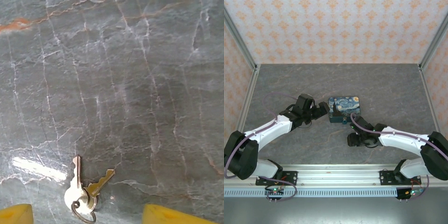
Input: How far do I shift left or right to line up with the brass key at pixel <102, 181>, in centimeters?
Output: Close to 0.8 centimeters to the right.
